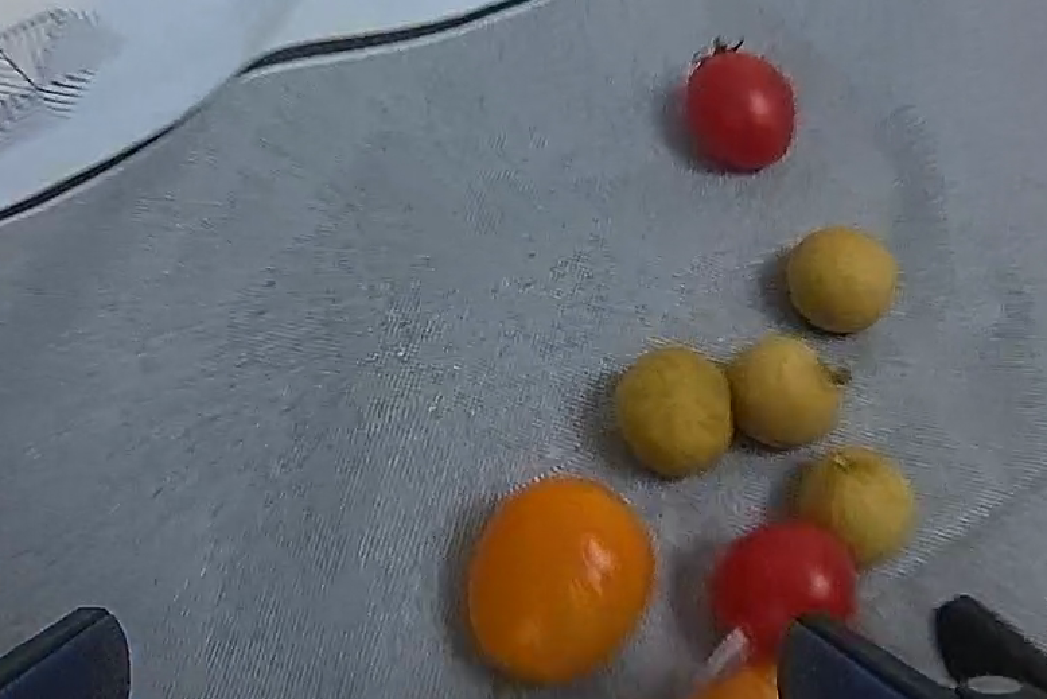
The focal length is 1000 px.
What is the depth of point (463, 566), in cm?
20.4
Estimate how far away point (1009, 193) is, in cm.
25.5
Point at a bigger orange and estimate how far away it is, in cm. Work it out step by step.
Position in the image: (564, 564)
Edge pixels: (511, 675), (605, 488)
Size in the image = sqrt((605 - 511)^2 + (675 - 488)^2) = 209 px
Physical size ≈ 3.9 cm
Distance from the camera = focal length * physical size / size in the image = 1000 * 3.9 / 209 = 18.7 cm
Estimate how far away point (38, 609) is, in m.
0.199
